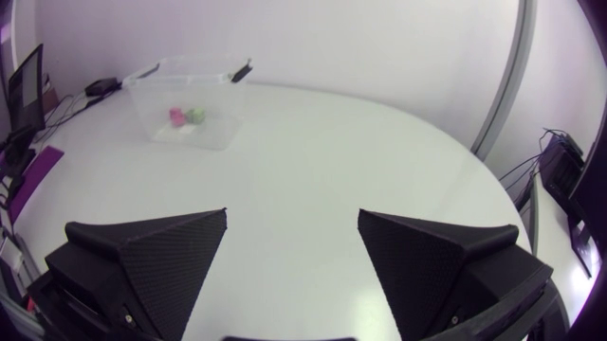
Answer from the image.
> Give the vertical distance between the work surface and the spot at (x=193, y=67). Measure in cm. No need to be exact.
15
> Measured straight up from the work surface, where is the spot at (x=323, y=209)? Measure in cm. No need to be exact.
0
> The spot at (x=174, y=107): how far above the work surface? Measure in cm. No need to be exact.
11
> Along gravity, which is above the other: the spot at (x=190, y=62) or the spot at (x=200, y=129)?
spot at (x=190, y=62)
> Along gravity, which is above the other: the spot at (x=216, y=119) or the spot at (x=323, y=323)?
spot at (x=216, y=119)
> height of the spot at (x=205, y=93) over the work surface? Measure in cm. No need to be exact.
14
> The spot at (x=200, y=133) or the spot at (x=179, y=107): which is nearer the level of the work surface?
spot at (x=200, y=133)
